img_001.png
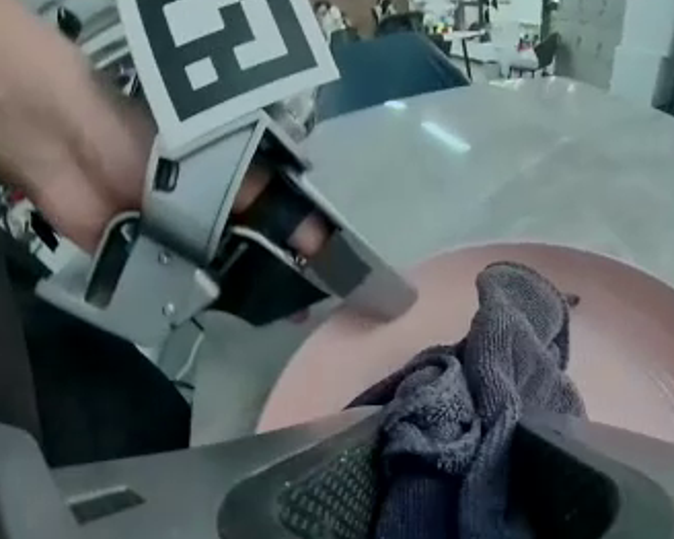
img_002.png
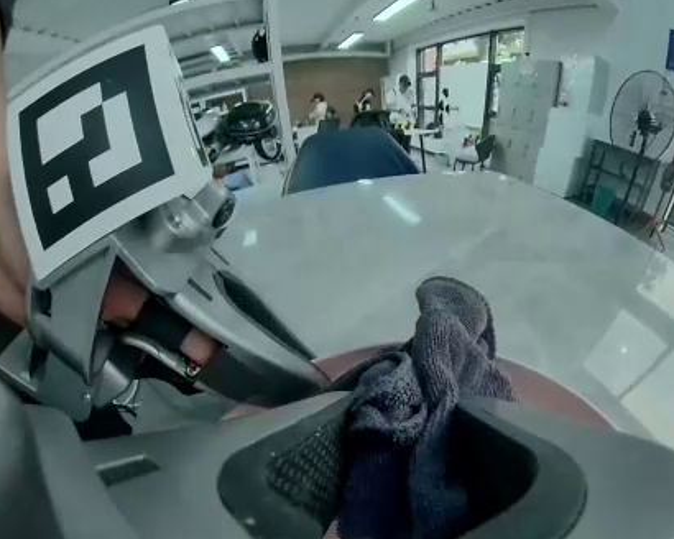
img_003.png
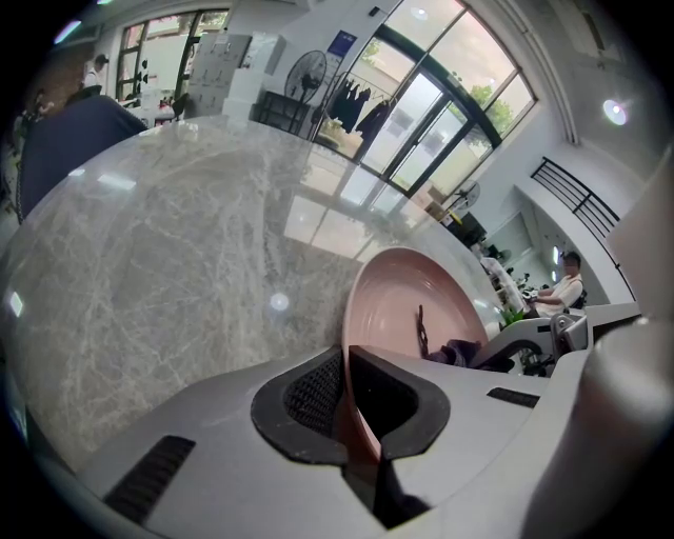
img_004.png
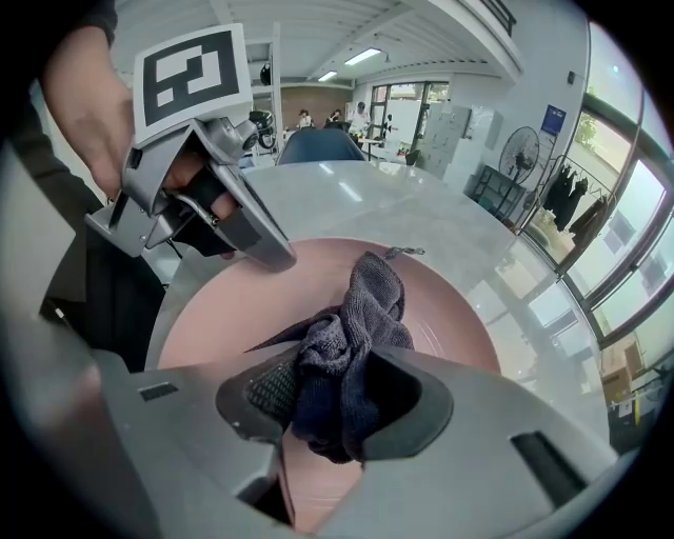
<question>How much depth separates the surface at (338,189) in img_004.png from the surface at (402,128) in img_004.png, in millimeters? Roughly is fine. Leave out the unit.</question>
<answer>3226</answer>
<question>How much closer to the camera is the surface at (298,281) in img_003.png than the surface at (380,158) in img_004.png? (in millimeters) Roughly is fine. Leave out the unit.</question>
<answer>4061</answer>
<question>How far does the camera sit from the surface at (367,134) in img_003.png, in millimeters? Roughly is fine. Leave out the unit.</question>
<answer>2431</answer>
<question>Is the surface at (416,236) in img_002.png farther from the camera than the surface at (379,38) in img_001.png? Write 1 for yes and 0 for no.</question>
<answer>0</answer>
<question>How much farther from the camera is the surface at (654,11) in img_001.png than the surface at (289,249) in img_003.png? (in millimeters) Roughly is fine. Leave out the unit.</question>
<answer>996</answer>
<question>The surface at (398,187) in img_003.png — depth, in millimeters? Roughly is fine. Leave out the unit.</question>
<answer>3513</answer>
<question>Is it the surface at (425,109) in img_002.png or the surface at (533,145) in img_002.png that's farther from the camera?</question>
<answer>surface at (425,109) in img_002.png</answer>
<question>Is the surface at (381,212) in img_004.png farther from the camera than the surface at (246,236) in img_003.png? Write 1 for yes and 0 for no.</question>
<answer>1</answer>
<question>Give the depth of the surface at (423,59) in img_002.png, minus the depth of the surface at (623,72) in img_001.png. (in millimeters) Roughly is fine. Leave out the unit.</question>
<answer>2815</answer>
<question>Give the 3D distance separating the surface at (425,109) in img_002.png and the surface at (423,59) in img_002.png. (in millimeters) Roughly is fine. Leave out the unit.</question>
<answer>1197</answer>
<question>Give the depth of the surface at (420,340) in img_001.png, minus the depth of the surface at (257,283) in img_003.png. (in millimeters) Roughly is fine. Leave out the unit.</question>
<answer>74</answer>
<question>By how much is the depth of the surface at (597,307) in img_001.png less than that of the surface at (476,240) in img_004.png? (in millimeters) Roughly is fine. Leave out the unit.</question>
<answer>105</answer>
